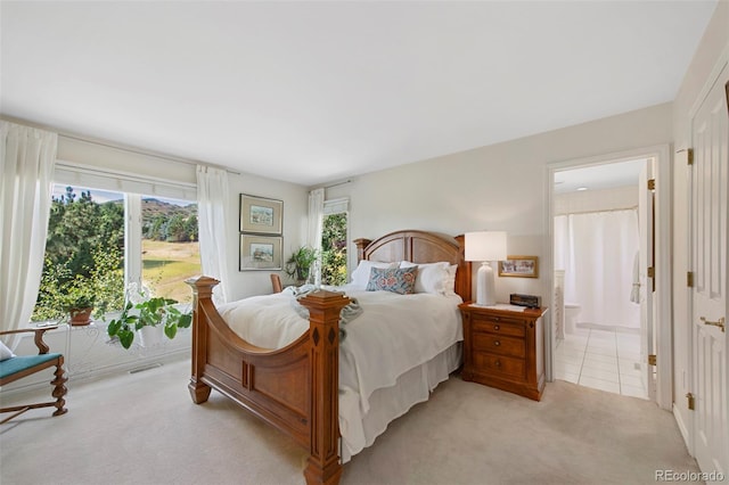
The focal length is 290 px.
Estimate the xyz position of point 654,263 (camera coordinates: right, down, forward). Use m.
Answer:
(2.41, 0.18, 2.44)

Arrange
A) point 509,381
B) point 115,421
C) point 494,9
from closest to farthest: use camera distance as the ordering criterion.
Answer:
point 494,9 → point 115,421 → point 509,381

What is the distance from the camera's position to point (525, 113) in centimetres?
255

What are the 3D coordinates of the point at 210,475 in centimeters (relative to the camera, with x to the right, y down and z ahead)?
(-86, 129, 163)

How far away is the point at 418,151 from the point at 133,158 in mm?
3317

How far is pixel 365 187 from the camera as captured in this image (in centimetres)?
449

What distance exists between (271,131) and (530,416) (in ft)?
10.9

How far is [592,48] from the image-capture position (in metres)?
1.75

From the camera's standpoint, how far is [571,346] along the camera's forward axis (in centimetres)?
397

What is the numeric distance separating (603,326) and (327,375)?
5.34 meters

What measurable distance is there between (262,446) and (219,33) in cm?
249

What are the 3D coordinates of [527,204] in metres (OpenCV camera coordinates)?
(1.68, -0.39, 3.01)

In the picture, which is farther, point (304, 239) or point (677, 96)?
point (304, 239)

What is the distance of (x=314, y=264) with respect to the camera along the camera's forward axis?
491 cm

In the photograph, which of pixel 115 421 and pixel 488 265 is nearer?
pixel 115 421

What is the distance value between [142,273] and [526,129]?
4.49m

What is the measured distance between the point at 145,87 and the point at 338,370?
2404mm

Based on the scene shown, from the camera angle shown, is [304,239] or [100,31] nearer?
[100,31]

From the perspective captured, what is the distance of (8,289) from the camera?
253 cm

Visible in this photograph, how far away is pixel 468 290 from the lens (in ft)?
10.7

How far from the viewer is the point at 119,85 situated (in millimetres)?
2117

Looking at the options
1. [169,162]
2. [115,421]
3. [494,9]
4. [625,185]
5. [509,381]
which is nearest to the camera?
[494,9]

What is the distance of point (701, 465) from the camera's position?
5.34 feet
